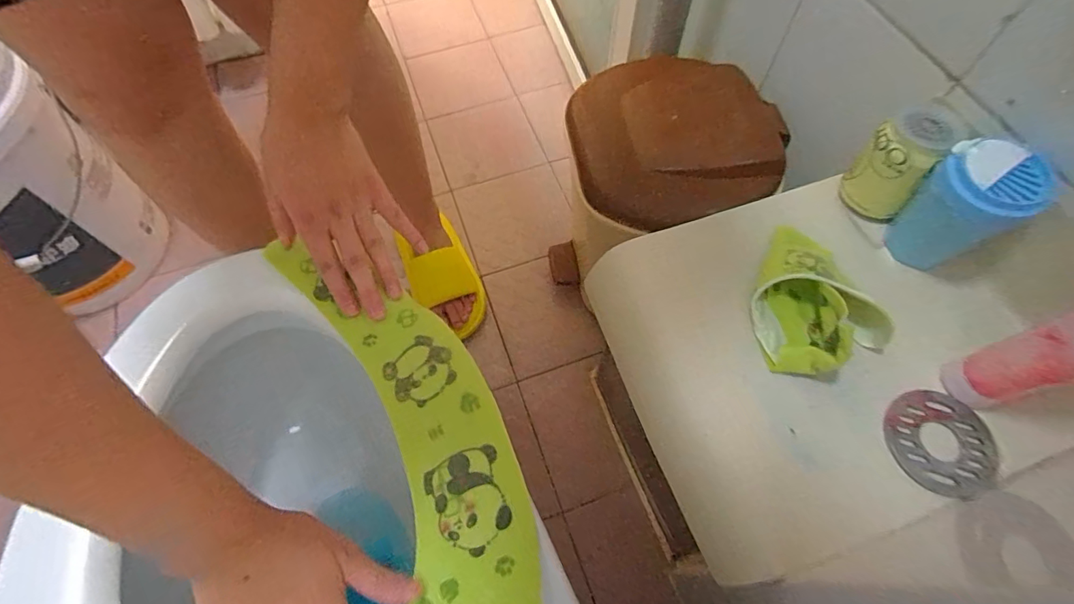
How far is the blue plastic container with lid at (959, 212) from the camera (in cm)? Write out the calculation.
Endpoints: (884, 241), (1046, 160)
Actual size ~ 15.6 cm
Apparent size = sqrt((1046 - 884)**2 + (241 - 160)**2) = 181 px
Focal length ~ 500 px
Depth = focal length * actual size / apparent size = 500 * 15.6 / 181 = 43.1 cm
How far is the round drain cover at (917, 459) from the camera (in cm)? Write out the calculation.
Endpoints: (886, 444), (996, 444)
Actual size ~ 8.7 cm
Apparent size = 996 - 886 = 110 px
Depth = focal length * actual size / apparent size = 500 * 8.7 / 110 = 39.5 cm
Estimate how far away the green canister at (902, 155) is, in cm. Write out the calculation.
Endpoints: (945, 107), (853, 212)
Actual size ~ 12.9 cm
Apparent size = sqrt((945 - 853)**2 + (212 - 107)**2) = 140 px
Depth = focal length * actual size / apparent size = 500 * 12.9 / 140 = 46.1 cm
